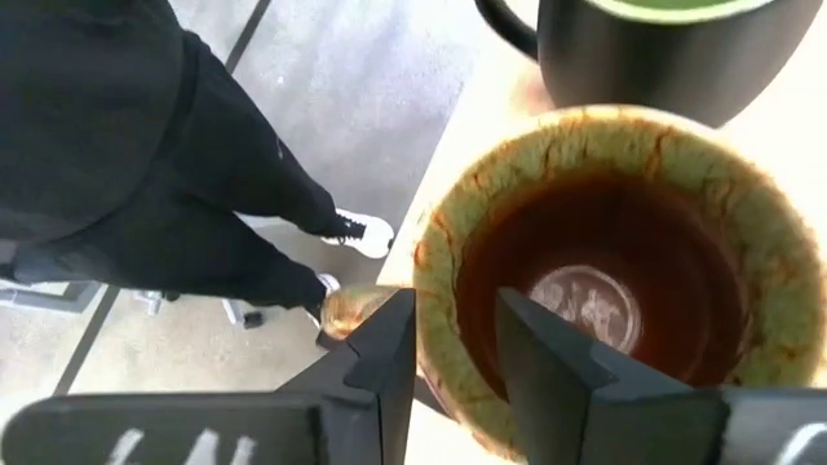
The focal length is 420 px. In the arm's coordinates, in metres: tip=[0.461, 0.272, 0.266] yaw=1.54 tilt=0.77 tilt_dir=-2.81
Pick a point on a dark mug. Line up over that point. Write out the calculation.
Dark mug: pixel (685, 57)
Going straight down, the gripper lands at: (484, 322)
Gap right in the image ≈ 0.073 m
Gap up in the image ≈ 0.082 m
Image right, in the arm's axes = (cos(yaw), sin(yaw)) = (cos(1.54), sin(1.54)) = (0.031, 1.000)
Image up, in the arm's axes = (-sin(yaw), cos(yaw)) = (-1.000, 0.031)
Move = gap right × image right + gap up × image up = 0.073 × (0.031, 1.000) + 0.082 × (-1.000, 0.031) = (-0.080, 0.076) m
Goal = tip + move = (0.461, 0.272) + (-0.080, 0.076) = (0.381, 0.348) m
Distance to move = √((-0.080)² + 0.076²) = 0.110 m
Lined up before the move (within 0.02 m)? 0.110 ≥ 0.02, so no
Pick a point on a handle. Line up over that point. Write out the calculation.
Handle: pixel (514, 31)
Going straight down, the gripper lands at: (484, 322)
Gap right in the image ≈ 0.017 m
Gap up in the image ≈ 0.156 m
Image right, in the arm's axes = (cos(yaw), sin(yaw)) = (cos(1.54), sin(1.54)) = (0.031, 1.000)
Image up, in the arm's axes = (-sin(yaw), cos(yaw)) = (-1.000, 0.031)
Move = gap right × image right + gap up × image up = 0.017 × (0.031, 1.000) + 0.156 × (-1.000, 0.031) = (-0.155, 0.022) m
Goal = tip + move = (0.461, 0.272) + (-0.155, 0.022) = (0.306, 0.294) m
Distance to move = √((-0.155)² + 0.022²) = 0.157 m
Lined up before the move (within 0.02 m)? 0.157 ≥ 0.02, so no
